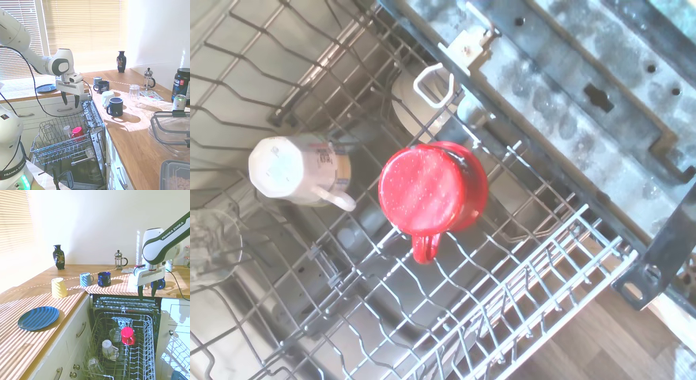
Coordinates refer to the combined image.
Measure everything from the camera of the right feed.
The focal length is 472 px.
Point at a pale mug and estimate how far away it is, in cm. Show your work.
Location: (289, 169)
Opposite edges: (248, 162), (351, 175)
Size in pixels = sqrt((351 - 248)^2 + (175 - 162)^2) = 104 px
True size ≈ 10.4 cm
Distance = focal length * true size / size in pixels = 472 * 10.4 / 104 = 47.2 cm
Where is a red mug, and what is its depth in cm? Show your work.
Location: (431, 196)
Opposite edges: (394, 153), (463, 228)
Size in pixels = sqrt((463 - 394)^2 + (228 - 153)^2) = 102 px
True size ≈ 9.5 cm
Distance = focal length * true size / size in pixels = 472 * 9.5 / 102 = 44.0 cm
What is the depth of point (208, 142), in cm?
53.0
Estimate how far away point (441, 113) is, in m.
0.51
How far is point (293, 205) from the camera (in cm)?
57.4
